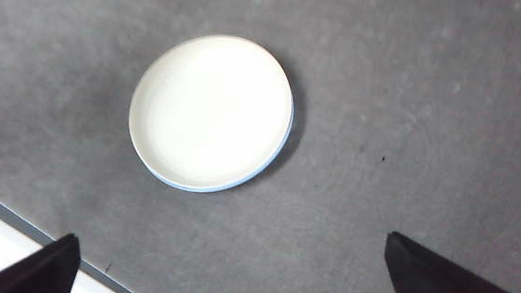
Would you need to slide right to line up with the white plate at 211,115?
No

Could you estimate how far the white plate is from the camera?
52.3 centimetres

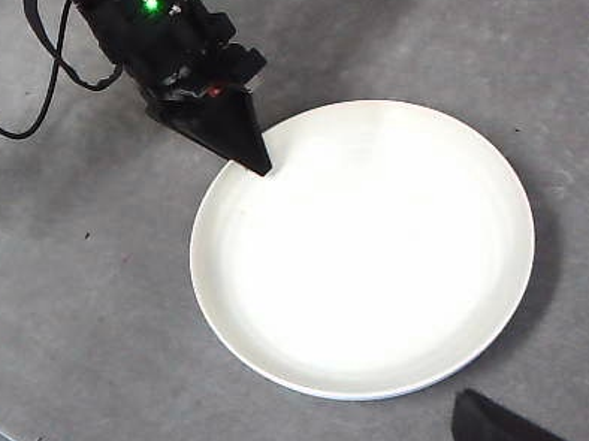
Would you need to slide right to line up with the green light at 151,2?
No

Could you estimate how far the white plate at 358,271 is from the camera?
43.1 centimetres

